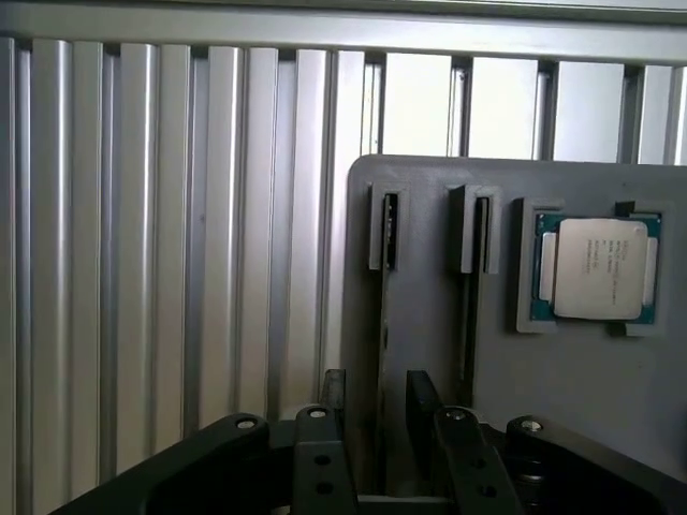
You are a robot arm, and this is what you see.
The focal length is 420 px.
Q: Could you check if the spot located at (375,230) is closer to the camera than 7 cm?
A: No
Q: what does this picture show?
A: a black two-finger gripper over a grey plastic fixture that holds a computer processor, on a ridged metal surface.
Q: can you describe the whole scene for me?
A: a grey plate with raised holders and long slots sits on a silvery metal surface with ridges running along it. a processor with a metal lid and green edges rests in a holder on the right side of the plate. the black fingers of a gripper reach in from the bottom of the view.
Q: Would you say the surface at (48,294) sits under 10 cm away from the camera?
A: No
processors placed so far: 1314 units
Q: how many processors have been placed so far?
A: 1314 units
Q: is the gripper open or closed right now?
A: the gripper is open, with a gap between its two fingers.
